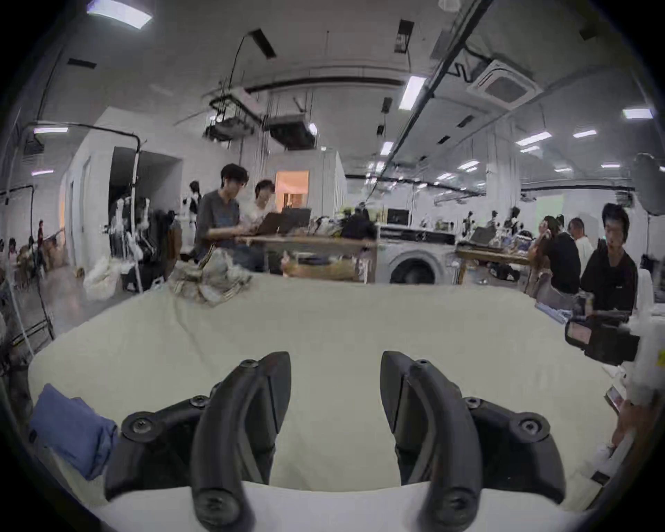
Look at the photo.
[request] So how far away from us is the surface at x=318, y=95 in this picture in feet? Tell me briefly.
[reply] Roughly 14.9 ft from the viewpoint.
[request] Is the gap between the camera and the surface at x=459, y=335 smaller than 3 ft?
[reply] Yes
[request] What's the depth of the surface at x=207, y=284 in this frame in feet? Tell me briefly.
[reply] 2.1 ft or so.
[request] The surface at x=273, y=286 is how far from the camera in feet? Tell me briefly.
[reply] 2.7 ft.
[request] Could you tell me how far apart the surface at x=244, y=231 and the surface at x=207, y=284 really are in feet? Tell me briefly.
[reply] 2.6 ft or so.
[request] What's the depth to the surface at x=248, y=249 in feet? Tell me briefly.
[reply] About 4.8 ft from the camera.
